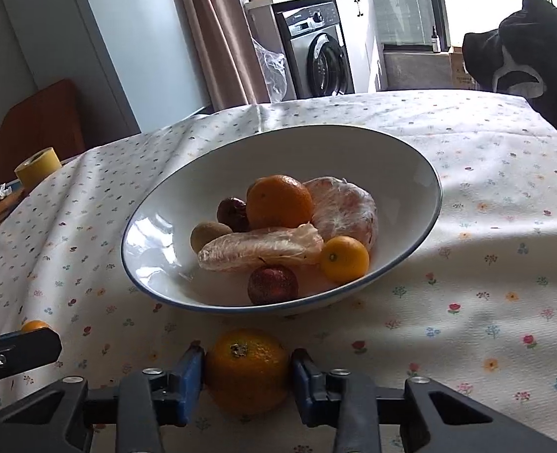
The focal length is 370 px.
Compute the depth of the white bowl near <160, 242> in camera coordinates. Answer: Roughly 24.5 cm
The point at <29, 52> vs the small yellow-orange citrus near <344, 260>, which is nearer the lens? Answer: The small yellow-orange citrus near <344, 260>
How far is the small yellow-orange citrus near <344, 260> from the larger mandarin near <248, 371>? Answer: Roughly 8.1 cm
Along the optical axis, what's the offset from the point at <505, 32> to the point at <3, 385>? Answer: Roughly -66.7 cm
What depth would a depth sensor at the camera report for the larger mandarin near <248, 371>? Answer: Roughly 11.7 cm
